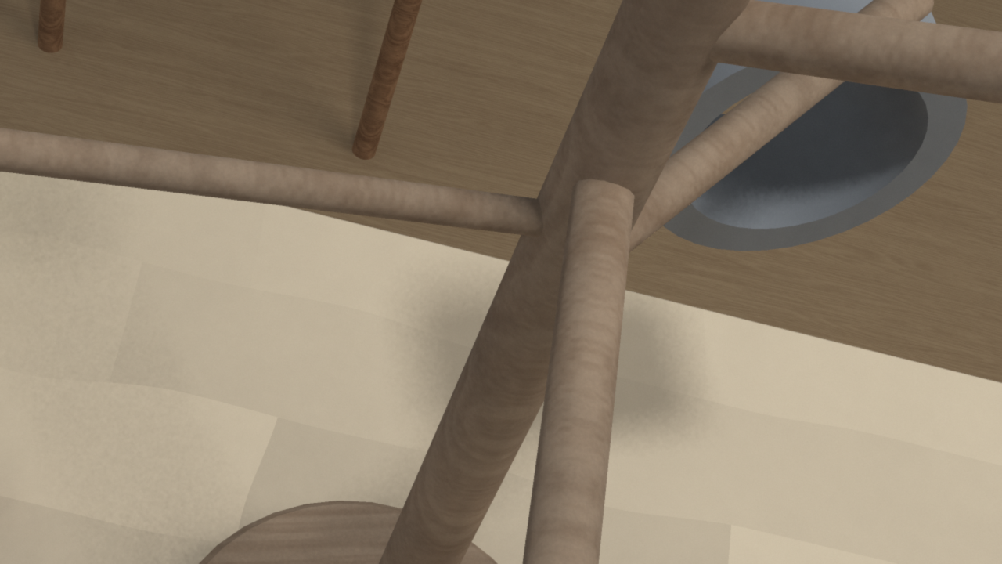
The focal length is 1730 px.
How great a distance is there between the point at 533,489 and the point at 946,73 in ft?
0.351

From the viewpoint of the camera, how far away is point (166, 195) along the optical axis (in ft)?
2.340

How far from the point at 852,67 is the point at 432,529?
0.216 meters

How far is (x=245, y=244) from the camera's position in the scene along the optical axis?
709mm

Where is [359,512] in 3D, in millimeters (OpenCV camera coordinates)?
(-52, 85, 633)

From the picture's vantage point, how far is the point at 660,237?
2.054 m

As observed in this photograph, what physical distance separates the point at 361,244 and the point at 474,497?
0.880ft

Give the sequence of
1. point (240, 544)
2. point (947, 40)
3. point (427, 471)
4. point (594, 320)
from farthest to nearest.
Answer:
point (240, 544) → point (427, 471) → point (594, 320) → point (947, 40)

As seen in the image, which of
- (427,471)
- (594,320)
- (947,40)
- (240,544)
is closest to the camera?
(947,40)

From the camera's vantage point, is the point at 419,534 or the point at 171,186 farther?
the point at 419,534

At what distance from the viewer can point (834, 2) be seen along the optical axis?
48.9 cm

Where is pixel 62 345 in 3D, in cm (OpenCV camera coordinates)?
(-16.7, 2.4, 65.9)

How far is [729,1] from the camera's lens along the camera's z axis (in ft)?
1.062

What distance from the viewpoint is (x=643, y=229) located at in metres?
0.419

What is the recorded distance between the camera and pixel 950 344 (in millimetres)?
2073

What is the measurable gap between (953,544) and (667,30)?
1.443 feet

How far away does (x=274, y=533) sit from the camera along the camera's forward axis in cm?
62.0

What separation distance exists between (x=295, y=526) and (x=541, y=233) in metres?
0.270

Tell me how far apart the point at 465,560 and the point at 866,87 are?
22.3 cm

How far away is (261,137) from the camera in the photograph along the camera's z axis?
1989 millimetres

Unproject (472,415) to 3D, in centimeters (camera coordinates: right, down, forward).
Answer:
(-0.7, 3.4, 44.3)

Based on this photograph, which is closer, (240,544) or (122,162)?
(122,162)

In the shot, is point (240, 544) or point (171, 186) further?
point (240, 544)
